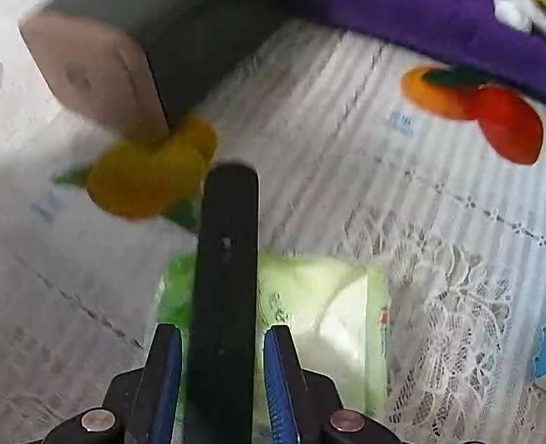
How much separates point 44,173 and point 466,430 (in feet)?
0.710

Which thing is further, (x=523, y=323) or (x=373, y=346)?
(x=523, y=323)

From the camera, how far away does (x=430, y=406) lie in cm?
13.8

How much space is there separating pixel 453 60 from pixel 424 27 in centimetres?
2.5

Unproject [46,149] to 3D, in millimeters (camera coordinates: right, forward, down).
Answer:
(-116, 199, -38)

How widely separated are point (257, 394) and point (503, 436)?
0.095 m

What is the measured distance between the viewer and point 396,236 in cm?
17.3

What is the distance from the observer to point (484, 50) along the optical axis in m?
0.202

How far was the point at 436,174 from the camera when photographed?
0.188m

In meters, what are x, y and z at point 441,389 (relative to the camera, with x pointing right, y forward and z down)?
(0.062, 0.141, 0.060)

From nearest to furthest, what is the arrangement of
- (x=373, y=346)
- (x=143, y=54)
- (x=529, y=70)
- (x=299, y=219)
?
1. (x=373, y=346)
2. (x=143, y=54)
3. (x=299, y=219)
4. (x=529, y=70)

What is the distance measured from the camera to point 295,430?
75mm

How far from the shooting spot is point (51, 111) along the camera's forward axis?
8.42 inches

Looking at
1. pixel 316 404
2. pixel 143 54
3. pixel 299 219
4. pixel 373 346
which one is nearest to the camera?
pixel 316 404

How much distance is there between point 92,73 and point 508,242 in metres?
0.194

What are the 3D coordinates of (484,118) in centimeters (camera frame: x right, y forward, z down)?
(11.2, 20.5, -5.3)

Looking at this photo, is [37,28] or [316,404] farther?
[37,28]

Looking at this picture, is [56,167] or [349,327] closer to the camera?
[349,327]

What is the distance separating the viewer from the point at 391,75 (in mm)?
219

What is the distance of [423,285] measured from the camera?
16.2cm

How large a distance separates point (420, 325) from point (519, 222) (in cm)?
7.2

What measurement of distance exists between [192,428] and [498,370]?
11.4cm

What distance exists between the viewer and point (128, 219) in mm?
178
